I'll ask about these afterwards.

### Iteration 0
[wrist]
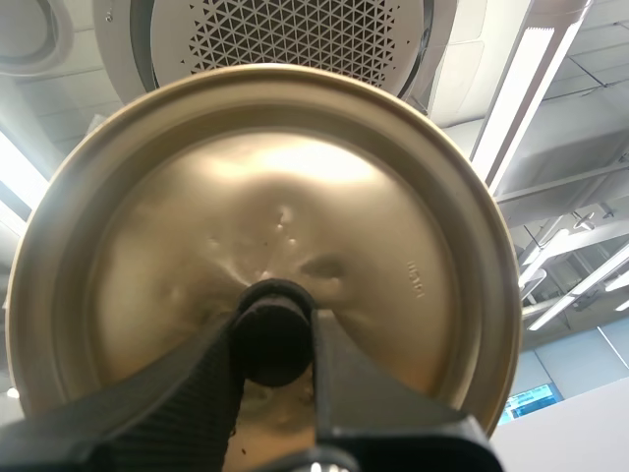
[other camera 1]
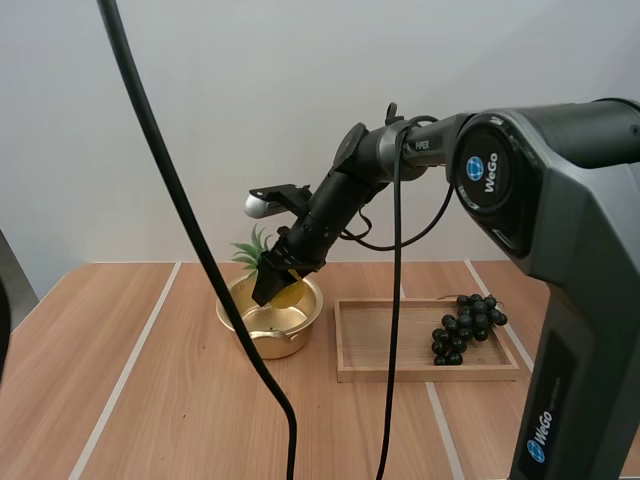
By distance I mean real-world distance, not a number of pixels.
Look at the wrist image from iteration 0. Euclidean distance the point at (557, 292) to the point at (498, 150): 3.88 m

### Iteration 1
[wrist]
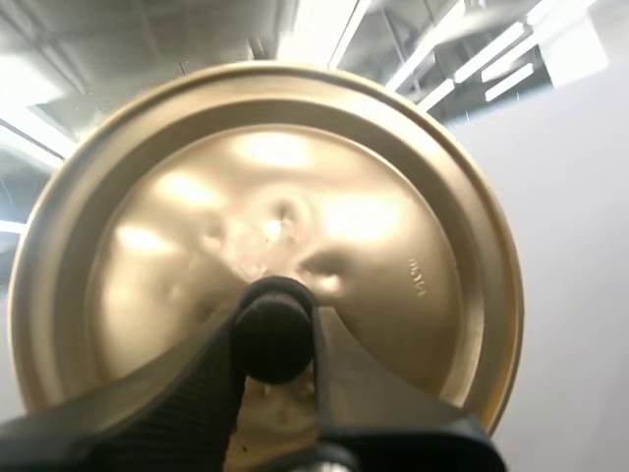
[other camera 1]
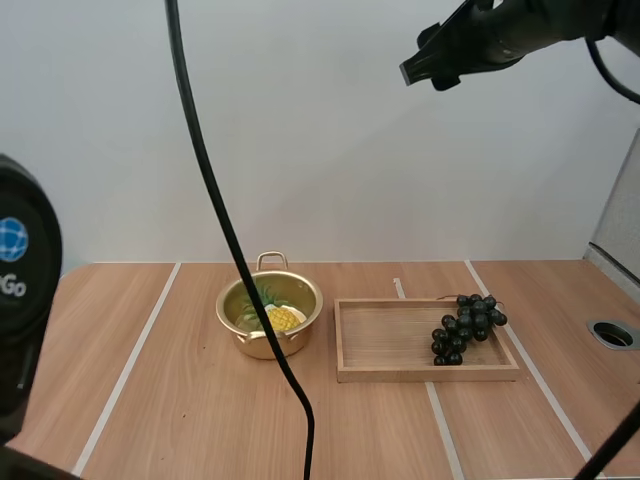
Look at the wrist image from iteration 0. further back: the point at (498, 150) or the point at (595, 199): the point at (595, 199)
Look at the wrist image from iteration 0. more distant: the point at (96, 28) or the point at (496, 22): the point at (496, 22)
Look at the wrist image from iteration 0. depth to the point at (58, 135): 1.74 m
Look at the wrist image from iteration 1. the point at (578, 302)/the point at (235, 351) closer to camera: the point at (235, 351)
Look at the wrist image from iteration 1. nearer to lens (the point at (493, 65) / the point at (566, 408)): the point at (566, 408)
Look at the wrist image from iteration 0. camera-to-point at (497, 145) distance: 1.60 m
